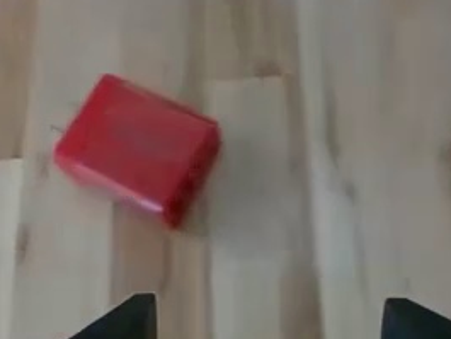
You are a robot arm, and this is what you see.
Q: How wide does the red block at (135, 147) measure?
A: 0.060 m
